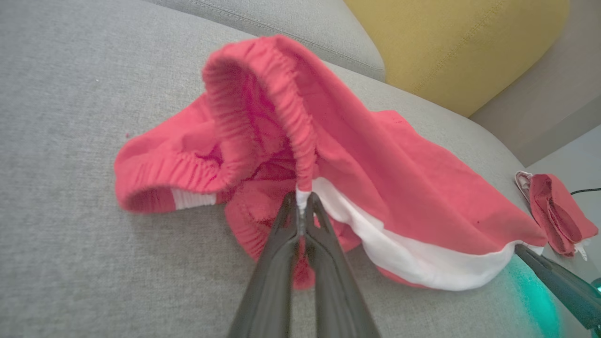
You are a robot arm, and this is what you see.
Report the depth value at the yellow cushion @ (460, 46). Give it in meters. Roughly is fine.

roughly 0.51 m

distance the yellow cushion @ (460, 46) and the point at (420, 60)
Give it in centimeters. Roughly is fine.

roughly 9 cm

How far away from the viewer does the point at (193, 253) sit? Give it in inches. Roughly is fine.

roughly 4 in

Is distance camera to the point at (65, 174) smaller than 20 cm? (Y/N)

Y

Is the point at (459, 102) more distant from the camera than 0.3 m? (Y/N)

Y

